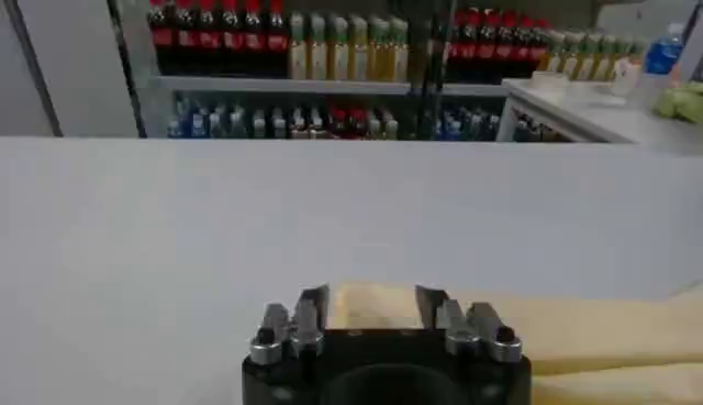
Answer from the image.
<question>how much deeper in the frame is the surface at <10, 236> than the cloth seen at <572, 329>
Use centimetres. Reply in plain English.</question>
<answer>Along the optical axis, the surface at <10, 236> lies beyond the cloth seen at <572, 329> by 5.1 centimeters.</answer>
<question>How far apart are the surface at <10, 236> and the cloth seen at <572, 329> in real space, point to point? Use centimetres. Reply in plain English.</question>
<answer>The real-world distance between the surface at <10, 236> and the cloth seen at <572, 329> is approximately 51.3 centimeters.</answer>
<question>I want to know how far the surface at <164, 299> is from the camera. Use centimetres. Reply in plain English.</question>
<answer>The surface at <164, 299> lies at roughly 28.9 centimeters from the camera.</answer>
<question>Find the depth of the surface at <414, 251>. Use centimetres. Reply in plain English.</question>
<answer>Looking through the camera, the surface at <414, 251> is about 36.8 centimeters away.</answer>
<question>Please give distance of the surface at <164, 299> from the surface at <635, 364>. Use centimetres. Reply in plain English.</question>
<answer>The vector from the surface at <164, 299> to the surface at <635, 364> has a length of 37.0 centimeters.</answer>
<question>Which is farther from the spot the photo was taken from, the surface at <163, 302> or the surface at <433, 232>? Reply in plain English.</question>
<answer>Of the surface at <163, 302> and the surface at <433, 232>, the one sitting further away is the surface at <433, 232>.</answer>
